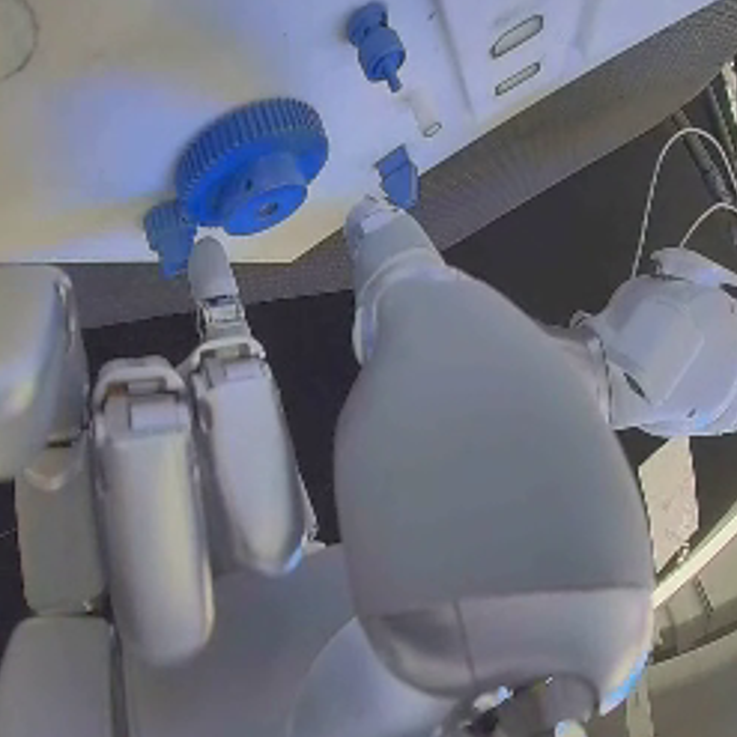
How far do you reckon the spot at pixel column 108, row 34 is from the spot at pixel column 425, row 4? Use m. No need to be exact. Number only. 0.09
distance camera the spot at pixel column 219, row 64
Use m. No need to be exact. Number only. 0.09
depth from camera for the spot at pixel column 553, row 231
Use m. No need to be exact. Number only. 0.67
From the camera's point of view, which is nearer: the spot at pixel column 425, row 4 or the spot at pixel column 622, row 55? spot at pixel column 425, row 4
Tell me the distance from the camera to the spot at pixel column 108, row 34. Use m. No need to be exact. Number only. 0.06
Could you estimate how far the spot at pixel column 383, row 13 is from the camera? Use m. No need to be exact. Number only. 0.10
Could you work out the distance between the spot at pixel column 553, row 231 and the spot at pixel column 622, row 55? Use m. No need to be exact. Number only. 0.49
